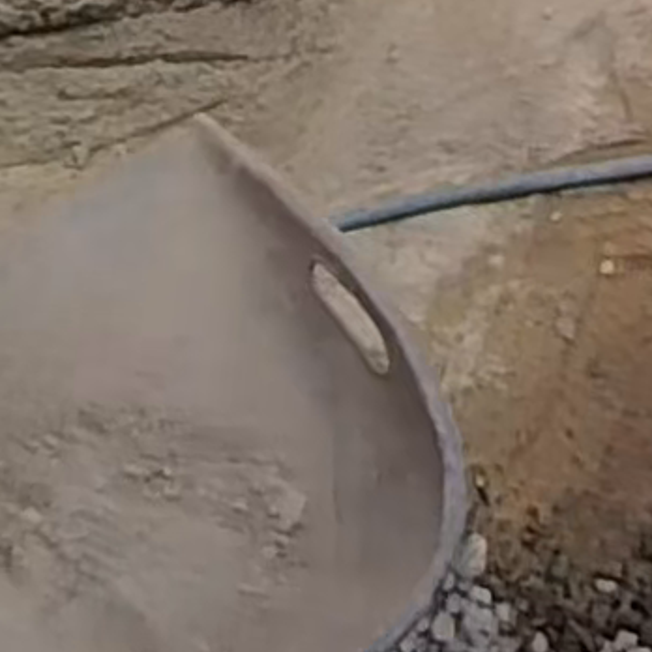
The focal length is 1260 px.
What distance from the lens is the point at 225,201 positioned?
0.851 meters

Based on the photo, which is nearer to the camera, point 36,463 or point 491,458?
point 36,463

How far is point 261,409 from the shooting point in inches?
33.04

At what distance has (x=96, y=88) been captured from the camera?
1340 mm

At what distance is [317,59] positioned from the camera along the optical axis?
1.442 metres

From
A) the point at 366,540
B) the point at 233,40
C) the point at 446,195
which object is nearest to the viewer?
the point at 366,540

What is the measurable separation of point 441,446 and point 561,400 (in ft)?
2.741

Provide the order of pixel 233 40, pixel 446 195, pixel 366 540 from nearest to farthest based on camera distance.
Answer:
pixel 366 540 < pixel 233 40 < pixel 446 195

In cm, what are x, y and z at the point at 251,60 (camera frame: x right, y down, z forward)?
(-8.3, -29.8, 139.5)

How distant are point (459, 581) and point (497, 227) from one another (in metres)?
0.415

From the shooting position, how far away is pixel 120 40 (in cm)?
132.2

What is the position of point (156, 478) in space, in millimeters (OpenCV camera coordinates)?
(-112, 100, 824)

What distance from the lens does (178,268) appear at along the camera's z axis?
84.7cm

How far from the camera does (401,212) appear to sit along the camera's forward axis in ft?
4.846

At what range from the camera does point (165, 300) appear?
84.4cm

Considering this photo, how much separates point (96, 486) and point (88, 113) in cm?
63.8

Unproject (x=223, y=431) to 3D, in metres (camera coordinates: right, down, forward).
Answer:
(-0.068, 0.070, 0.835)

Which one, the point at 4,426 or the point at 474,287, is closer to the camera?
the point at 4,426

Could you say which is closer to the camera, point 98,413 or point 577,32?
point 98,413

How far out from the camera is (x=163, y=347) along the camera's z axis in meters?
0.843

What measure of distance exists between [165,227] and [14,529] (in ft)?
0.730

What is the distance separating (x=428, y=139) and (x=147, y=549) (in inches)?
32.81

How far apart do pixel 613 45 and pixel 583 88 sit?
7.7 centimetres
